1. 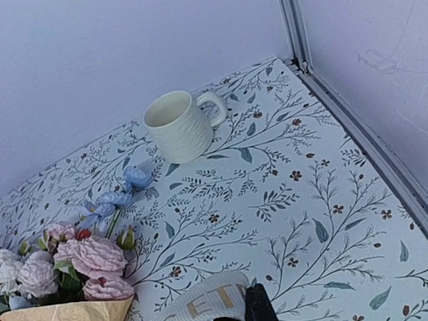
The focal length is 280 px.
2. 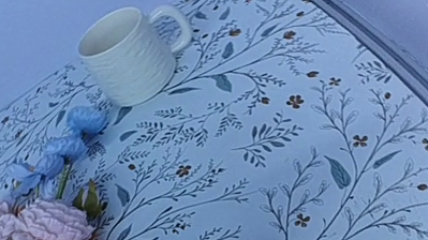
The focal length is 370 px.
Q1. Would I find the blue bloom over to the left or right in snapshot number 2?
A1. left

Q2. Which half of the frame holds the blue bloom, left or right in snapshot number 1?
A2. left

